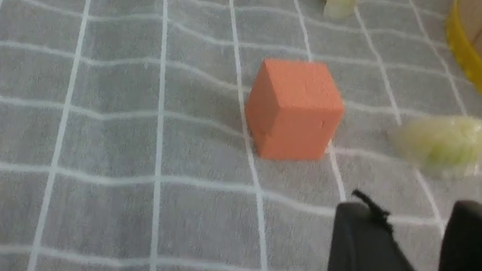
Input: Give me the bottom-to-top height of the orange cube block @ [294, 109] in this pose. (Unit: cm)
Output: It stands 3.4 centimeters high.
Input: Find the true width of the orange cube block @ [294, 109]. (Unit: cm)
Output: It's about 5.2 centimeters across.
